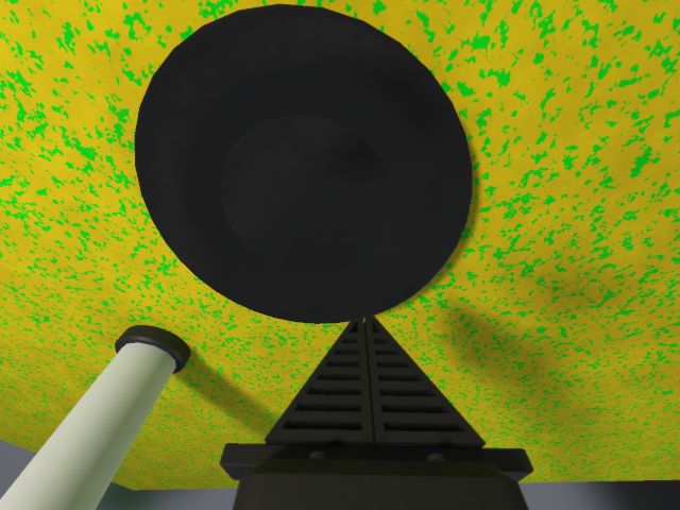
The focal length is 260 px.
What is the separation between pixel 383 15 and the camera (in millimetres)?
155

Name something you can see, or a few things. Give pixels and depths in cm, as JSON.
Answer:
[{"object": "plate", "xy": [303, 164], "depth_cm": 20.5}]

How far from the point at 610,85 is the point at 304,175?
211mm

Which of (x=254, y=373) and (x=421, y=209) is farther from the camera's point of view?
(x=254, y=373)

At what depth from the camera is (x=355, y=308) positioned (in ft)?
0.92

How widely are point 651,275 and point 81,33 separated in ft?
1.65

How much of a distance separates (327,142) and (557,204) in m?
0.19

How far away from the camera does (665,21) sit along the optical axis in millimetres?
150

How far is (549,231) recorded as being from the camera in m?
0.23

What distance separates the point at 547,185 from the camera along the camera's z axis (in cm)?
20.9

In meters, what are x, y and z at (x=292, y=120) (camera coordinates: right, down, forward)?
(-0.034, -0.095, 0.187)

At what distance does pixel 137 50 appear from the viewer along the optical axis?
171 millimetres

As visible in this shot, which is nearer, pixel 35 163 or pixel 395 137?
pixel 395 137

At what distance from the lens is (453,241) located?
22.0cm

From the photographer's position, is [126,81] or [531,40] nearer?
[531,40]

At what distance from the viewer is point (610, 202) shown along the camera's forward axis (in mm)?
215

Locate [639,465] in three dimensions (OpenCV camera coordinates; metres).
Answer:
(0.615, 0.434, 0.543)

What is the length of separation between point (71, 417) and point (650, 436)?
84.9cm
